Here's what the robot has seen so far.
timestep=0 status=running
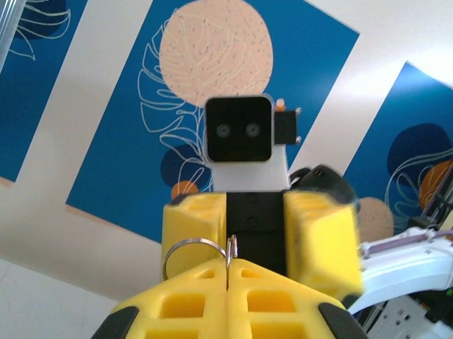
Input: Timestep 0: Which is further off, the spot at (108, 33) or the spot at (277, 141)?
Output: The spot at (108, 33)
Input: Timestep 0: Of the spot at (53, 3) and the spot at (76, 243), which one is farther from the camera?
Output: The spot at (76, 243)
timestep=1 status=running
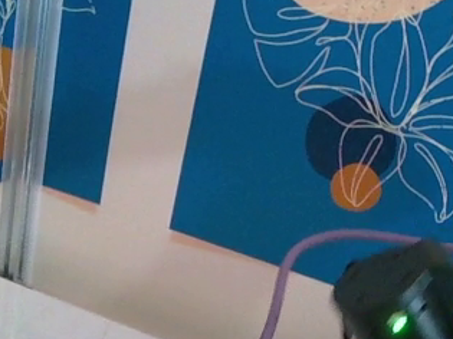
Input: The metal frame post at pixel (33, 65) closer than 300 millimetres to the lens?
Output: Nope
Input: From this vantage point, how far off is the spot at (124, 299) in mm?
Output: 834 millimetres
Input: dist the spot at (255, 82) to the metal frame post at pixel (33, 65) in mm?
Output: 306 millimetres
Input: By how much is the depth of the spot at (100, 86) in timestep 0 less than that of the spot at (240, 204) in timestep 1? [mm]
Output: 156 millimetres
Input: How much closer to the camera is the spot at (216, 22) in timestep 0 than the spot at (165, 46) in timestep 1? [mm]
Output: 153 millimetres
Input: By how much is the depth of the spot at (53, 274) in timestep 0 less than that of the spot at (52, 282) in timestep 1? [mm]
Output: 218 millimetres
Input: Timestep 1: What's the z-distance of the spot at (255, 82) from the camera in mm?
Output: 711 millimetres
